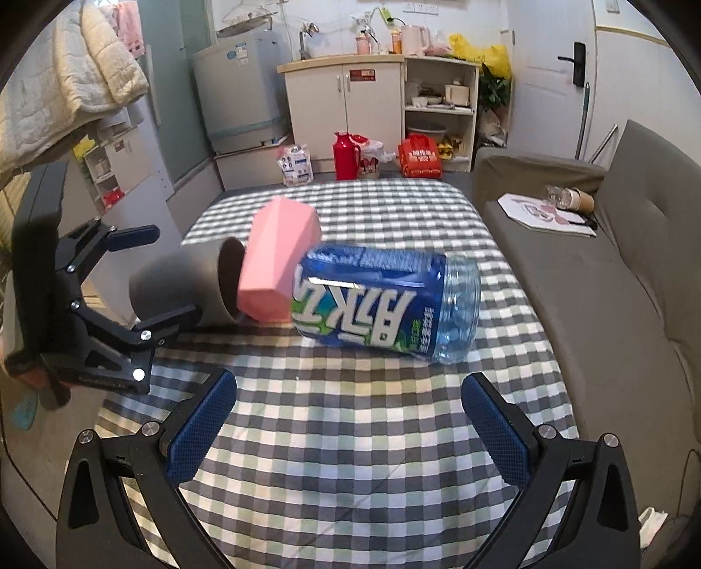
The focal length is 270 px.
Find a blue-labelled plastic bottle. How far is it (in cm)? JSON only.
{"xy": [402, 301], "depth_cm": 14.3}
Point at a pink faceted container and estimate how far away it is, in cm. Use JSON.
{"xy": [285, 228], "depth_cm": 20.9}
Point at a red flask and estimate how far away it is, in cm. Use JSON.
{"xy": [346, 152], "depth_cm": 127.0}
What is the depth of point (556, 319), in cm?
43.0
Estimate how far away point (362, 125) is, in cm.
144.8
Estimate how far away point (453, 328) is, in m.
0.140
